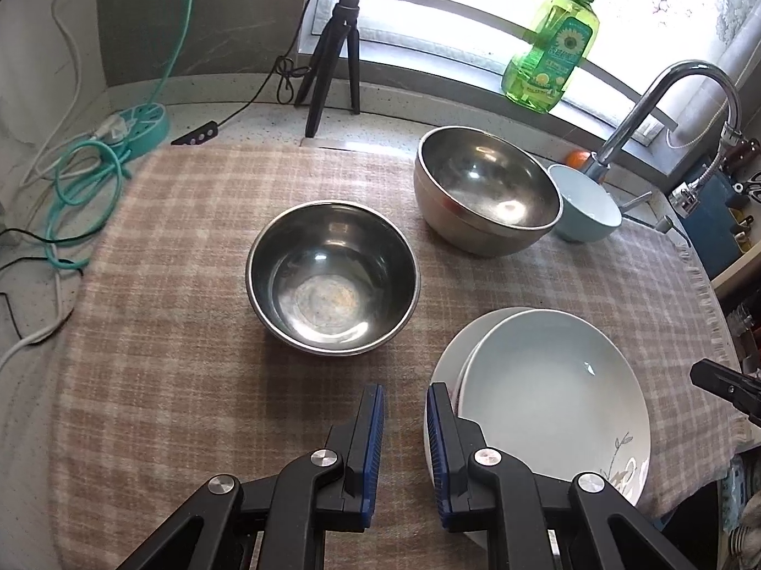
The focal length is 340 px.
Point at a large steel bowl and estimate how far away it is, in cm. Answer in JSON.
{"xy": [333, 276], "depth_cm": 25.0}
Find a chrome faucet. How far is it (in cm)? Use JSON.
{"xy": [685, 197], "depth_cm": 39.2}
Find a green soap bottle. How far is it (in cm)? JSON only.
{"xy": [538, 73], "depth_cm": 39.5}
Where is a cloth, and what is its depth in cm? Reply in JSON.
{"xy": [178, 391], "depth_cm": 19.4}
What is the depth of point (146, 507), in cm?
14.7
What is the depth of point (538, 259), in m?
0.35
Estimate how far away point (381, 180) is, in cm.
34.7
